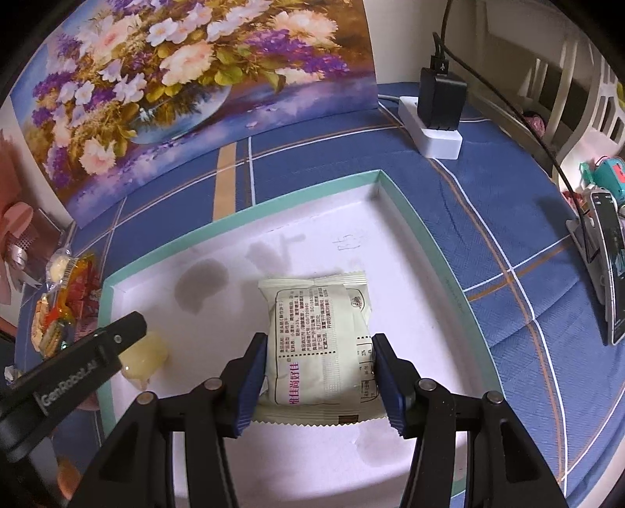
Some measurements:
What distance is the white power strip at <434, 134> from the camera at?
The white power strip at <434, 134> sits about 20.4 centimeters away.

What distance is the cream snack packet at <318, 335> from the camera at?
The cream snack packet at <318, 335> sits about 10.9 centimeters away.

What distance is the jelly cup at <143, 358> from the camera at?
The jelly cup at <143, 358> sits about 13.8 centimeters away.

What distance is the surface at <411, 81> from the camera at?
The surface at <411, 81> sits about 33.3 centimeters away.

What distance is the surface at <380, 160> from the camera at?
The surface at <380, 160> sits about 22.9 centimeters away.

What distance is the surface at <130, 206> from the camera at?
The surface at <130, 206> sits about 27.9 centimeters away.

